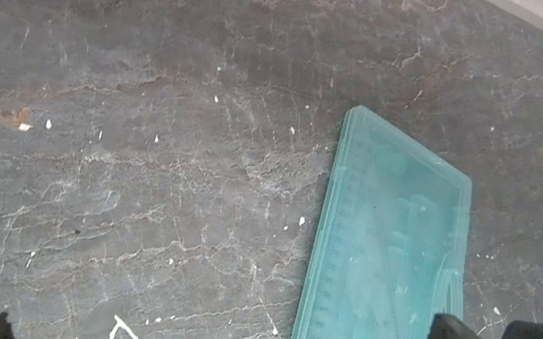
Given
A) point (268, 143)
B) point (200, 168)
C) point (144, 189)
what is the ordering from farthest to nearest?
1. point (268, 143)
2. point (200, 168)
3. point (144, 189)

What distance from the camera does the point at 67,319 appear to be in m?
0.251

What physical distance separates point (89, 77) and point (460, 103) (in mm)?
383

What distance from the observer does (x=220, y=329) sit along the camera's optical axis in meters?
0.303

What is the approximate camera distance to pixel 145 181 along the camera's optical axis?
285 mm

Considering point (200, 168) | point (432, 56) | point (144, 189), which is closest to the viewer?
point (144, 189)

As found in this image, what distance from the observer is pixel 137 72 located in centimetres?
28.9

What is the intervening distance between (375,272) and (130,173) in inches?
8.60

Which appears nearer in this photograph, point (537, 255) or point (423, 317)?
point (423, 317)

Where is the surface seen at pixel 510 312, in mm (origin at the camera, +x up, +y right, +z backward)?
(-125, 227, -465)

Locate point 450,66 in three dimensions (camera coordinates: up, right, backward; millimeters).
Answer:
(107, 190, -477)

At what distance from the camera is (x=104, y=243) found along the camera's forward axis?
267 millimetres

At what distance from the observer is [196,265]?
0.298 m

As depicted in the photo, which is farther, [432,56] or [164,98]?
[432,56]

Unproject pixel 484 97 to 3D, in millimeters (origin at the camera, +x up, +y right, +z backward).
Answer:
(79, 233, -499)

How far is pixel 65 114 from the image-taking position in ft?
0.855

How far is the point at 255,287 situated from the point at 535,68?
1.530 feet

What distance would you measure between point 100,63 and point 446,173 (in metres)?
0.341

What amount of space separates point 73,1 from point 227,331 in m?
0.241

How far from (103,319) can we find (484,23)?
50.9 centimetres

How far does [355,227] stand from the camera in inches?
14.58

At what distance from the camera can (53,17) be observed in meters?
0.262

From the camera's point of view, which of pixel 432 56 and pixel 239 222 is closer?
pixel 239 222
